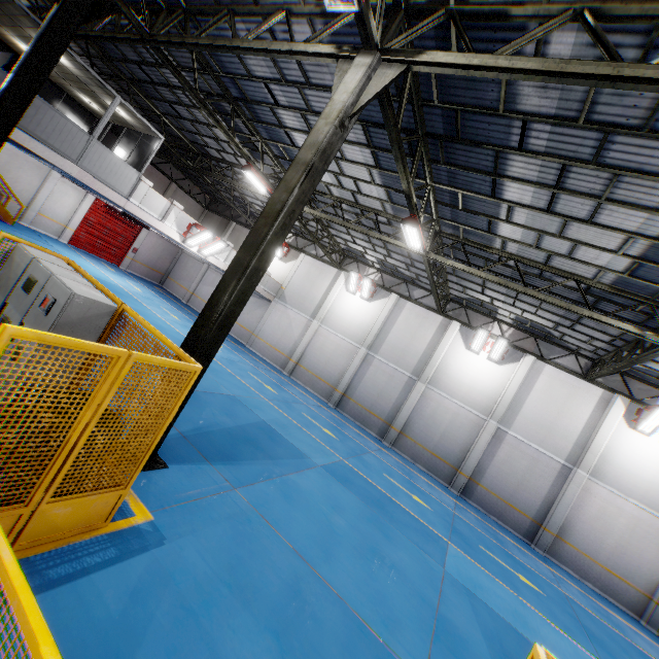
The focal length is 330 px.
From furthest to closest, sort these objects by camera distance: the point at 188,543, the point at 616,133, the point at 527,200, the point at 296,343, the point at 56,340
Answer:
the point at 296,343
the point at 527,200
the point at 616,133
the point at 188,543
the point at 56,340

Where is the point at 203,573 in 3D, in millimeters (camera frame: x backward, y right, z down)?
(-4188, -1603, 3095)

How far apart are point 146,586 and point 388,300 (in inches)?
726

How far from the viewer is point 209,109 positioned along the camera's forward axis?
37.4 feet

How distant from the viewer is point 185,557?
426cm

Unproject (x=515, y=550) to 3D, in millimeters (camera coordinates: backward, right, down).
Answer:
(-13000, 7333, 8714)

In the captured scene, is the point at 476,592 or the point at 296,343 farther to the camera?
the point at 296,343

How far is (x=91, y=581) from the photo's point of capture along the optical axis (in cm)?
337

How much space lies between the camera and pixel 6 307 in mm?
4859

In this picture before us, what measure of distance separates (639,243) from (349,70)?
25.8 ft

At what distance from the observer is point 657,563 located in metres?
13.4

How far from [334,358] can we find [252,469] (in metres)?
13.9

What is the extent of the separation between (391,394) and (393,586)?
13251 millimetres

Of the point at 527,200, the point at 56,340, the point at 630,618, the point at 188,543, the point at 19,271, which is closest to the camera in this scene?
the point at 56,340

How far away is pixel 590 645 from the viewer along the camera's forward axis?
8594mm

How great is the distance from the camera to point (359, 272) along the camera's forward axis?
2212cm

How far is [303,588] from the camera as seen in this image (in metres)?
4.88

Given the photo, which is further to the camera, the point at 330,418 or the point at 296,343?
the point at 296,343

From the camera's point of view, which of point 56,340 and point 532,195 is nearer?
point 56,340

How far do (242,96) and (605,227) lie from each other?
38.6ft

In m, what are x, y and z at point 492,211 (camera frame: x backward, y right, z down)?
(-9.85, 4.88, -3.53)

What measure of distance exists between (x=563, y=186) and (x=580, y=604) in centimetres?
1346

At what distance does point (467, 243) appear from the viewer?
1202cm
